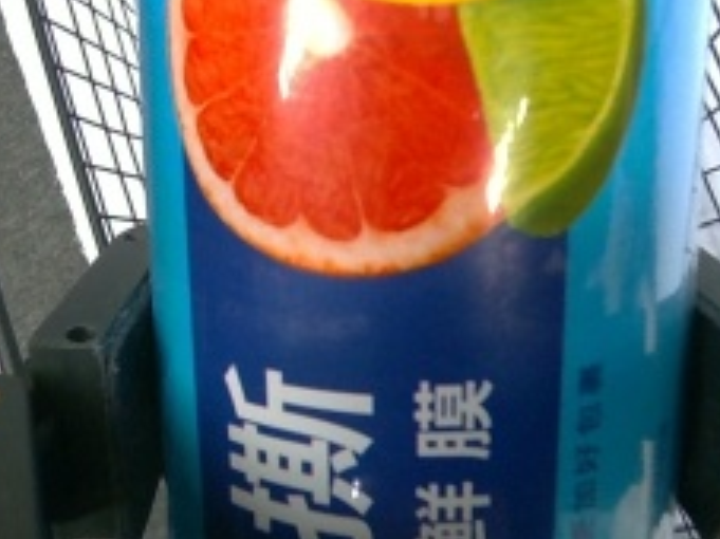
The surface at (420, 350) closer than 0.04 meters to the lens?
nope

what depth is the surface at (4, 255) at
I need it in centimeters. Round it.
Maybe 95 centimeters.

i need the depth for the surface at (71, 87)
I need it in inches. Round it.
Approximately 7 inches.

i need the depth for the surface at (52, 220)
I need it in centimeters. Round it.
Somewhere near 93 centimeters.

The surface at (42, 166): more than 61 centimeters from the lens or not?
yep

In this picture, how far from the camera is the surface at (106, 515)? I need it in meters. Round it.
The camera is 0.07 meters from the surface at (106, 515).

